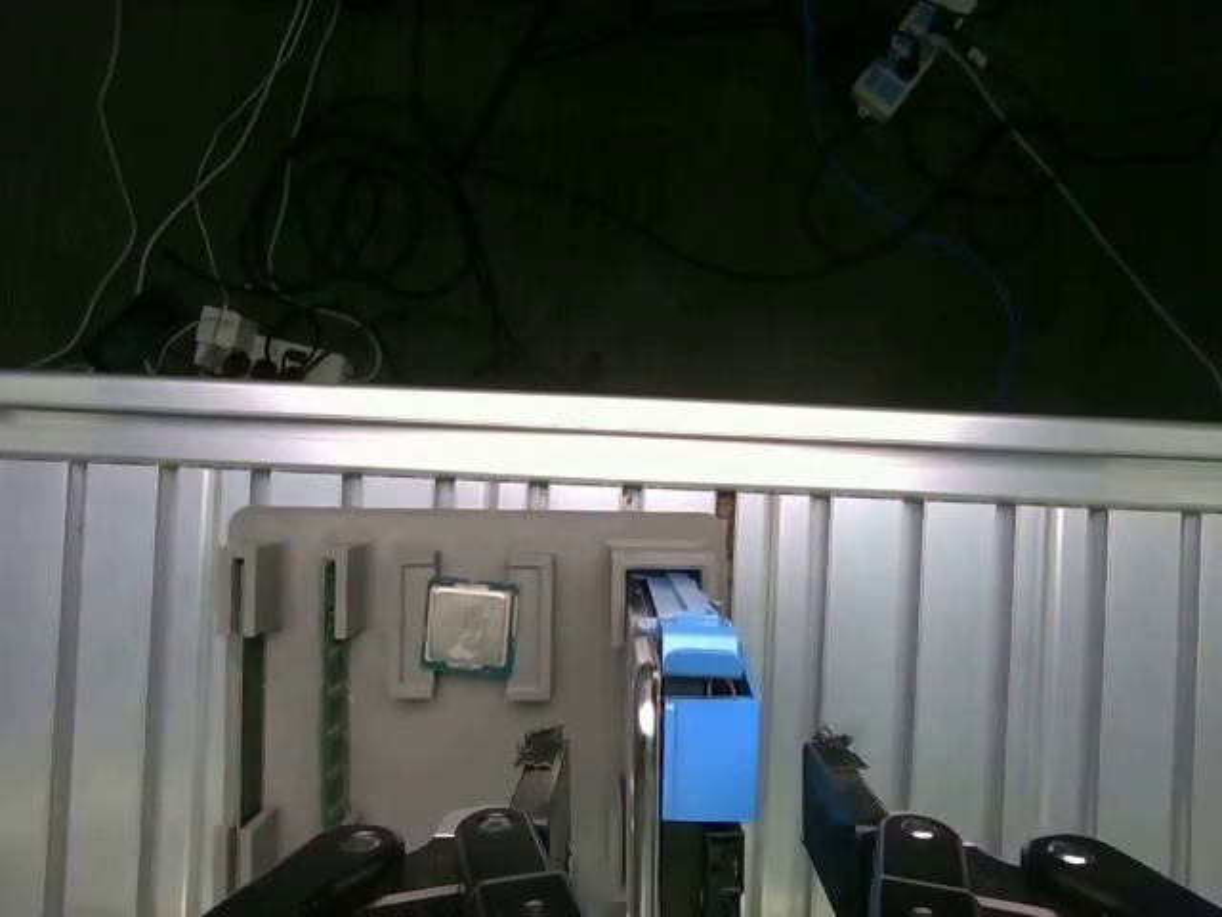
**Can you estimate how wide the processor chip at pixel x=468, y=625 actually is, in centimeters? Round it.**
4 cm.

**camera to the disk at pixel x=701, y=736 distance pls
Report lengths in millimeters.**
160 mm.

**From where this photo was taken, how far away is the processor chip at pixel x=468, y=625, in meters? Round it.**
0.30 m.

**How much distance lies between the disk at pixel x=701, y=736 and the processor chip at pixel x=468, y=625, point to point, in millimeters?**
158 mm.

